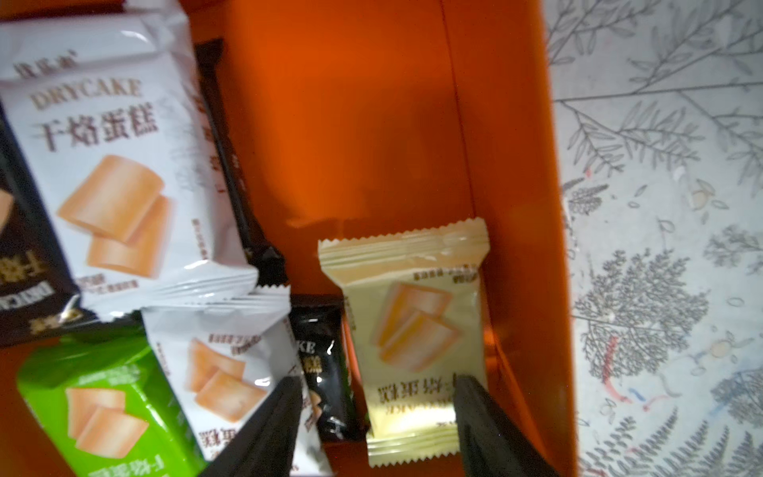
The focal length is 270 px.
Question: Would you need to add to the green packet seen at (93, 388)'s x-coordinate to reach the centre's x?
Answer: yes

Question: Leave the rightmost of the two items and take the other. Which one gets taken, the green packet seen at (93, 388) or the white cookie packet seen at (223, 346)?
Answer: the green packet

